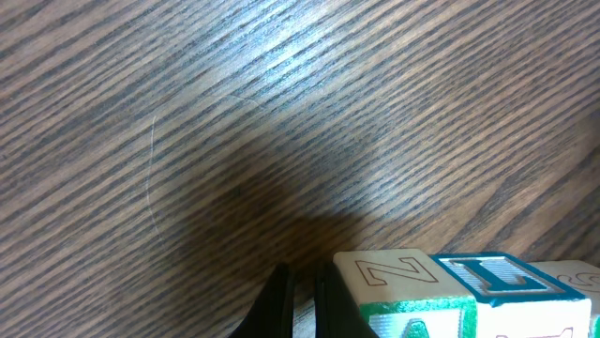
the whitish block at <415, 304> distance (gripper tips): 3.7 cm.
